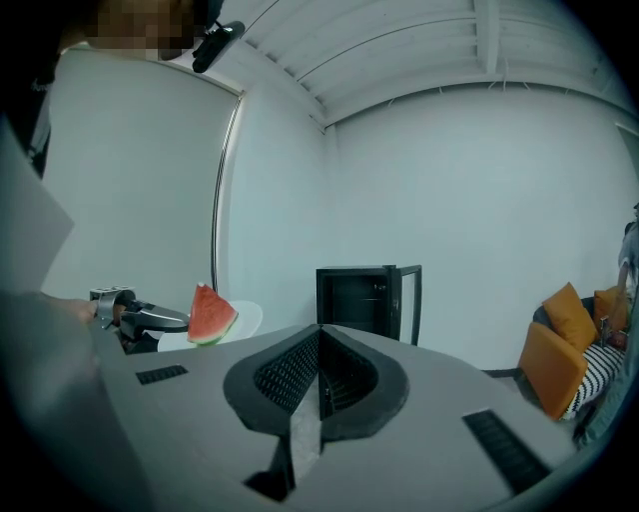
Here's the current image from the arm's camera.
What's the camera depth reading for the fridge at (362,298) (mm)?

924

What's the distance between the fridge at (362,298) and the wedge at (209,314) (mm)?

889

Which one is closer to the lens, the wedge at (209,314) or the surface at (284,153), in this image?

wedge at (209,314)

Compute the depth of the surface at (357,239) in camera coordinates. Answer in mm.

1321

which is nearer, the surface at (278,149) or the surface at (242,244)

surface at (242,244)

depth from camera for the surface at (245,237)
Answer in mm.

826

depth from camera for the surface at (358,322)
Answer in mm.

926

